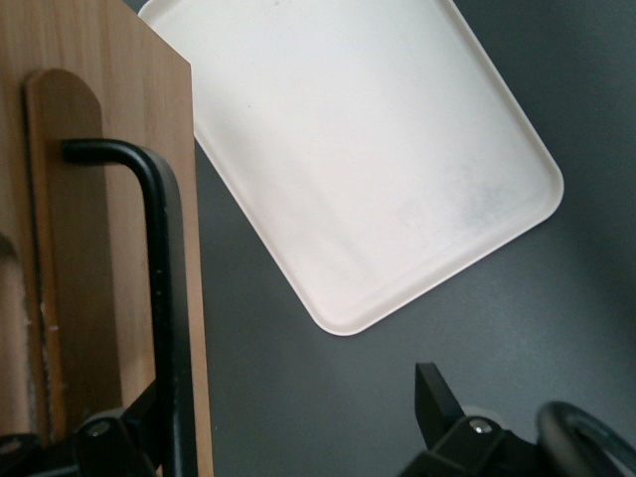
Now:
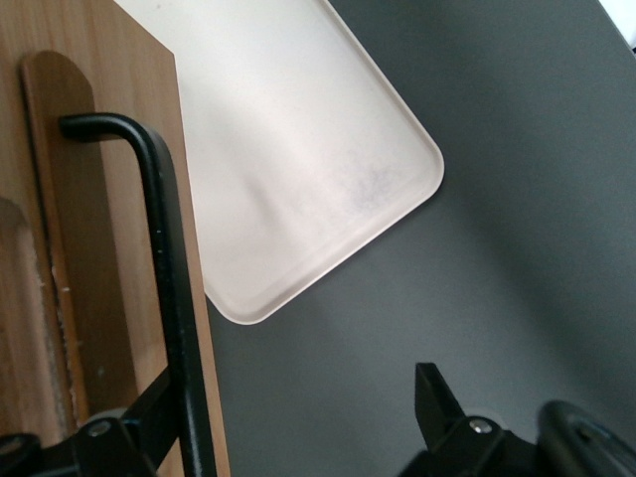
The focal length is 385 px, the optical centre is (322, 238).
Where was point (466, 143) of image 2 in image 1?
[586, 166]
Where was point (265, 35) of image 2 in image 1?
[387, 40]
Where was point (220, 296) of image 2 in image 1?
[313, 304]
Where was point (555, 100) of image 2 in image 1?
out of view
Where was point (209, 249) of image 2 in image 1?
[306, 256]
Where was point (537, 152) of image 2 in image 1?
out of view
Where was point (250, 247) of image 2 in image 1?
[350, 257]
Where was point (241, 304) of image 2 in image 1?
[336, 314]
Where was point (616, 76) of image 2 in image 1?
out of view
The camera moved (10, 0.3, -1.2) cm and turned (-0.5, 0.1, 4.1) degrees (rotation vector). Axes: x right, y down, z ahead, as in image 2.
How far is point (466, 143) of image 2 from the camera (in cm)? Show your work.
Same point in image 1: (586, 166)
Lens distortion: small
Corrected for the turn = (586, 166) rotated by (0.5, -0.1, -4.1) degrees = (580, 144)
Parallax in x = 580 - 466 = 114 px
Pixels from centre = 580 - 322 = 258 px
Depth = (focal length * move right - pixels from centre * move ahead) / parallax = (385 * 10 - 258 * (-1.2)) / 114 = (3850 - (-309.6)) / 114 = 4159.6 / 114 = 36.5 cm
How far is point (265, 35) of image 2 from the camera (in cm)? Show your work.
Same point in image 1: (387, 40)
Lens distortion: small
Corrected for the turn = (387, 40) rotated by (0.5, -0.1, -4.1) degrees = (372, 32)
Parallax in x = 372 - 265 = 107 px
Pixels from centre = 372 - 322 = 50 px
Depth = (focal length * move right - pixels from centre * move ahead) / parallax = (385 * 10 - 50 * (-1.2)) / 107 = (3850 - (-60)) / 107 = 3910 / 107 = 36.5 cm
